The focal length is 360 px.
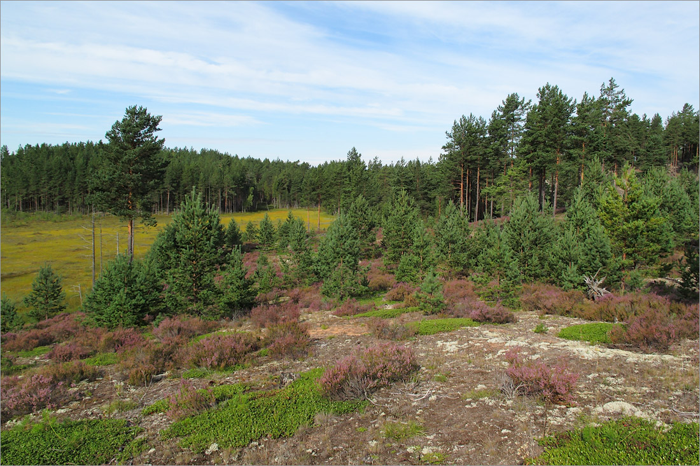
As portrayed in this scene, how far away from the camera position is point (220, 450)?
259 inches

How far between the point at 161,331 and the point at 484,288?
17066 mm

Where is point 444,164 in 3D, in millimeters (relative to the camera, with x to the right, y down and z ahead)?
(13956, -10056, 52469)

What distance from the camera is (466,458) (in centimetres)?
581

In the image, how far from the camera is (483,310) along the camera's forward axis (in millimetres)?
15695

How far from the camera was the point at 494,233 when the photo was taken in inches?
868

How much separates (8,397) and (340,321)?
12.6m

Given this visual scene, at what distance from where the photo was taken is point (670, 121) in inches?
3123

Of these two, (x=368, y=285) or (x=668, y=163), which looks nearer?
(x=368, y=285)

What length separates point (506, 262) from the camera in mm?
19172

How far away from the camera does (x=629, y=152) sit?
181 ft

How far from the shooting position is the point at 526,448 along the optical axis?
5859 millimetres

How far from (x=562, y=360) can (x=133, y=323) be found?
1918 cm

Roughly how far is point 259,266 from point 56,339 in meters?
14.9

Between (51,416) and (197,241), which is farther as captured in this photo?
(197,241)

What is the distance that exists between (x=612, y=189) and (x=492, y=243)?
694 cm

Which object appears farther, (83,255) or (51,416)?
(83,255)

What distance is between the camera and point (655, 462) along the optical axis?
509cm

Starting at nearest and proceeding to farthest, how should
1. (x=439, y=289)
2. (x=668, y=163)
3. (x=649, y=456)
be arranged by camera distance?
1. (x=649, y=456)
2. (x=439, y=289)
3. (x=668, y=163)

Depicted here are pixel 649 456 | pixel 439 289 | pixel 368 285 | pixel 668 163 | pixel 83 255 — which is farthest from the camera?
pixel 668 163

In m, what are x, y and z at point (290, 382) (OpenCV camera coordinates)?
(-1.62, 4.07, 9.68)

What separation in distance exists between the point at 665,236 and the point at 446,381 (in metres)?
17.1

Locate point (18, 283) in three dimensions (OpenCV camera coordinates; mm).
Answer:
(-36810, 5647, 39406)
